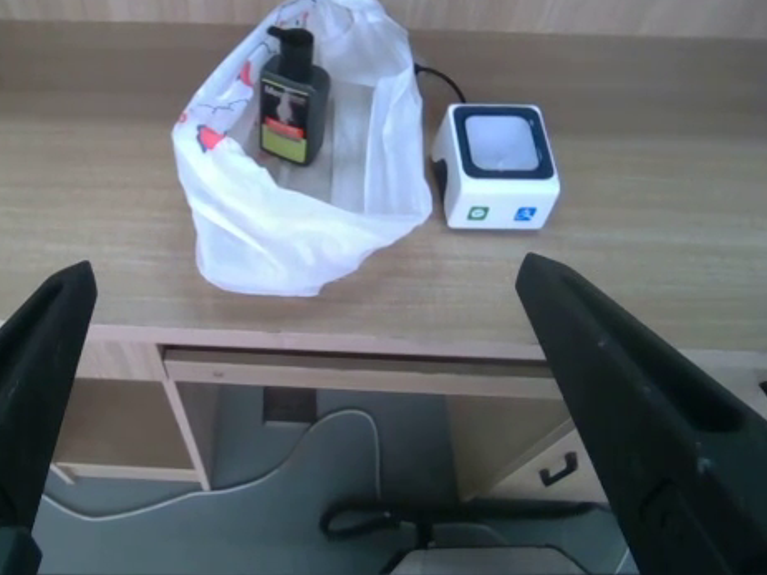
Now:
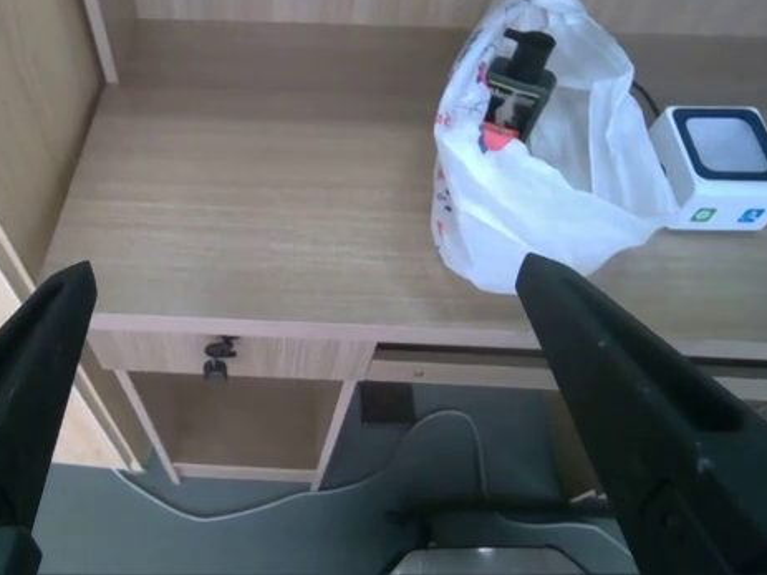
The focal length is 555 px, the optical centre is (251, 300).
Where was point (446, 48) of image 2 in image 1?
hidden
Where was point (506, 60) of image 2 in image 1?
[279, 58]
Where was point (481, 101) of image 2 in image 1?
[239, 100]
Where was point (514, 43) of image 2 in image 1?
[278, 41]
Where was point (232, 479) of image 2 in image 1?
[126, 479]
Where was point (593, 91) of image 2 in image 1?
[378, 89]
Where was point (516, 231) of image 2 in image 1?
[247, 231]
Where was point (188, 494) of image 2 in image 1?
[80, 494]
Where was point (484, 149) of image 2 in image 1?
[204, 149]
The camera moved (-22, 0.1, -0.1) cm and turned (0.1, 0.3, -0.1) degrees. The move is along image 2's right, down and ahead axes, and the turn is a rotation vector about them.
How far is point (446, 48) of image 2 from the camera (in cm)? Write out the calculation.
Same point in image 1: hidden, so can't triangulate
Depth ≈ 72.5 cm
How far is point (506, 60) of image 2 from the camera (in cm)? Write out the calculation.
Same point in image 1: (279, 58)
Lens distortion: small
Corrected for the turn = (279, 58) rotated by (-0.1, -0.3, 0.1) degrees = (276, 59)
Shift in x = 276 − 506 = -230 px
Pixels from centre = 276 − 251 = 25 px
Depth = (focal length × move right − pixels from centre × move ahead) / shift = (555 × (-22) − 25 × (-0.1)) / (-230) = (-12210 − (-2.5)) / (-230) = -12207.5 / (-230) = 53.1 cm
